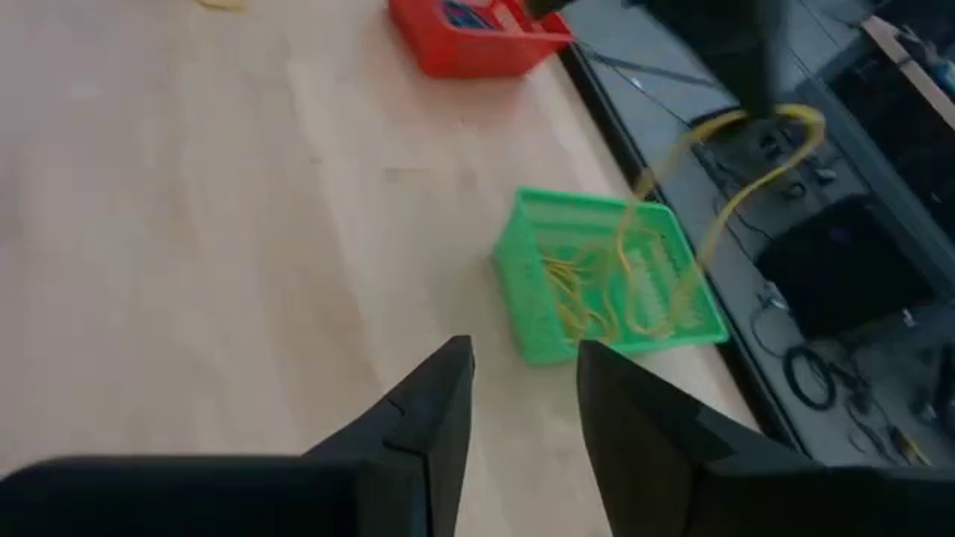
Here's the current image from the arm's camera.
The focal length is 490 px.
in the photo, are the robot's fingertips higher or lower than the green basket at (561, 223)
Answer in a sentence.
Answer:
The robot's fingertips are lower in the photo.
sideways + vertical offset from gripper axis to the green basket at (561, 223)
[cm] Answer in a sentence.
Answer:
The in-plane displacement from the gripper axis to the green basket at (561, 223) amounts to 4.7 centimetres to the right and 3.4 centimetres down.
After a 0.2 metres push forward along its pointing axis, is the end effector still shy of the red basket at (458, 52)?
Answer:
yes
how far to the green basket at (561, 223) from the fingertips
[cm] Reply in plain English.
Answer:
Straight-line range from the fingertips to the green basket at (561, 223): 24.9 centimetres.
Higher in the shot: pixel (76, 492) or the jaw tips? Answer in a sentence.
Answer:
In the shot, the jaw tips appear higher than pixel (76, 492).
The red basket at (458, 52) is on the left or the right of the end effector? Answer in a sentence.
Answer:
Relative to the end effector, the red basket at (458, 52) falls on the left.
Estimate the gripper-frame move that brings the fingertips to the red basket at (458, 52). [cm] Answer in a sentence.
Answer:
Measured from the fingertips in the gripper's own frame, the red basket at (458, 52) lies 2.9 centimetres to the left, 8.4 centimetres up and 33.4 centimetres forward.
